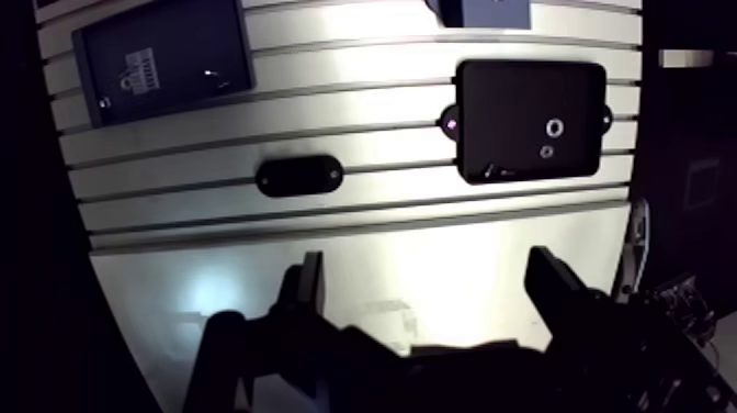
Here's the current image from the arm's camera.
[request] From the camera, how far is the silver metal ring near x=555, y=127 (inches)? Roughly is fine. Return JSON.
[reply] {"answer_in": 19}
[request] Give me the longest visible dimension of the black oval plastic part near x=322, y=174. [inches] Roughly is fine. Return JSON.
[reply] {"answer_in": 4}
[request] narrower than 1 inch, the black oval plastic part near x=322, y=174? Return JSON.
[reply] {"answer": false}
